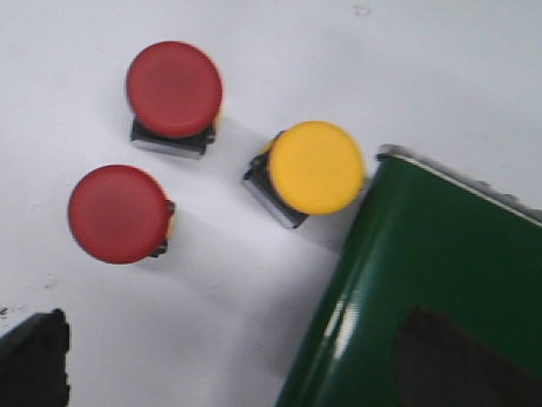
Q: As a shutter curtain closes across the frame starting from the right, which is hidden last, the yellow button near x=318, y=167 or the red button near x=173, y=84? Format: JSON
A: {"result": "the red button"}
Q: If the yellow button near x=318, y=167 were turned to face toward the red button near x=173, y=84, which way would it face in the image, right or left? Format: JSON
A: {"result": "left"}
